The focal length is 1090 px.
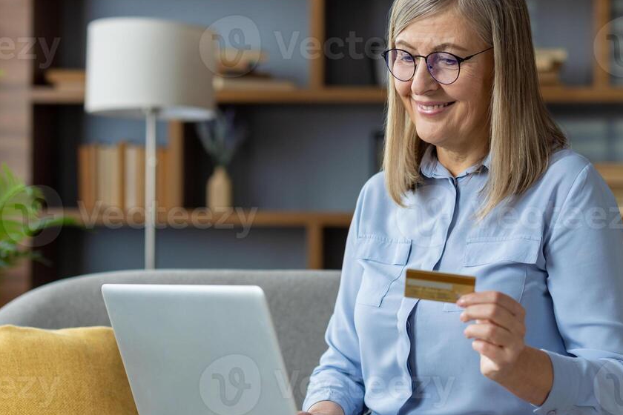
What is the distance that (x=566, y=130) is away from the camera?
4.03 metres

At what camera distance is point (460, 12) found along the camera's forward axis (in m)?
1.62

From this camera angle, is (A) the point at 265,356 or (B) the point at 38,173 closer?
(A) the point at 265,356

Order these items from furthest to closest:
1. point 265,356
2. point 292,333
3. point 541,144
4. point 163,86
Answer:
point 163,86 → point 292,333 → point 541,144 → point 265,356

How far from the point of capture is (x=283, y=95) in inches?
150

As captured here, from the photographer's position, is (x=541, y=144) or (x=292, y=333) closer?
(x=541, y=144)

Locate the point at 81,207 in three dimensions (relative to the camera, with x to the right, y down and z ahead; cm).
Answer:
(-82, 0, 388)

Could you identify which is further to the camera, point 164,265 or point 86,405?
point 164,265

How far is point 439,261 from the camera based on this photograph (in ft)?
5.40

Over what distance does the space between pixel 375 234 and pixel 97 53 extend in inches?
73.9

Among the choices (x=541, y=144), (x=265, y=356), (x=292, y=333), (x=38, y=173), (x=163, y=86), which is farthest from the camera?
(x=38, y=173)

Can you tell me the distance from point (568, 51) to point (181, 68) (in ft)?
5.00

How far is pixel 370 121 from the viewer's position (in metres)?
4.10

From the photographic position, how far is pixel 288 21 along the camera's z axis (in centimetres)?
414

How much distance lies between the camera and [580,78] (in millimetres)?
4042

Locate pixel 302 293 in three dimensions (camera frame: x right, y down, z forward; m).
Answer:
(-0.02, 0.17, 2.21)

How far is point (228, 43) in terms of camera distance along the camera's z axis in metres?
4.08

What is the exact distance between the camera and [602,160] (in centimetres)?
403

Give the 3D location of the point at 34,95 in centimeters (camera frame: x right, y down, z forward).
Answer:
(-98, -39, 386)

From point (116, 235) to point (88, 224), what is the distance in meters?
0.33

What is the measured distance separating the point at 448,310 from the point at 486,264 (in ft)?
0.28

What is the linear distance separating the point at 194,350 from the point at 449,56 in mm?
585

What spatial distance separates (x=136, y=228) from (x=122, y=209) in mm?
272
